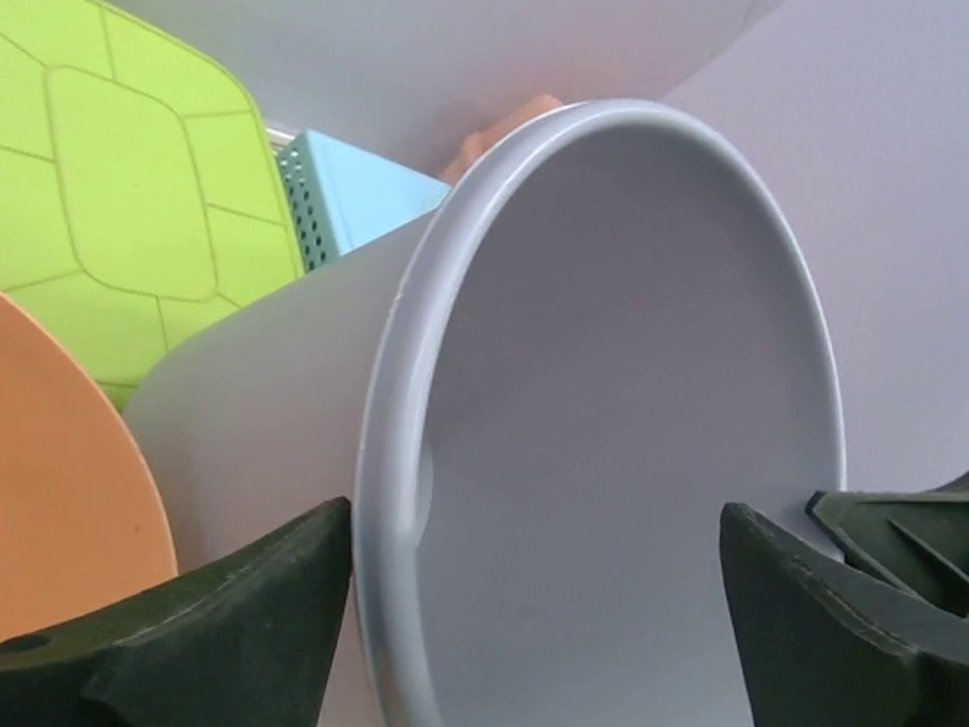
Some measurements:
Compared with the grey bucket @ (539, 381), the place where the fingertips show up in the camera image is lower.
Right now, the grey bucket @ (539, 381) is 17.2 cm from the gripper tips.
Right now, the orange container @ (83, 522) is 17.0 cm from the gripper tips.
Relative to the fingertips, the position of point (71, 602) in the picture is lower.
